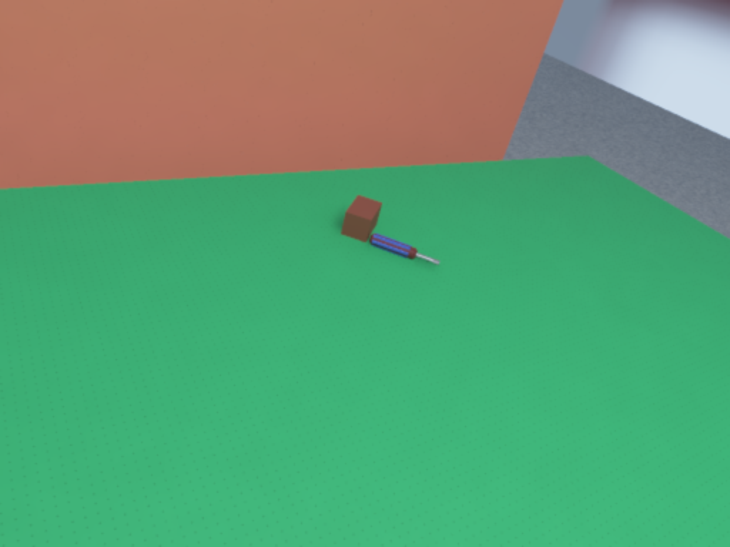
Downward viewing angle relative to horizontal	34 degrees
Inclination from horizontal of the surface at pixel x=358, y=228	90 degrees
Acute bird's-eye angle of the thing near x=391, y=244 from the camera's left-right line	19 degrees
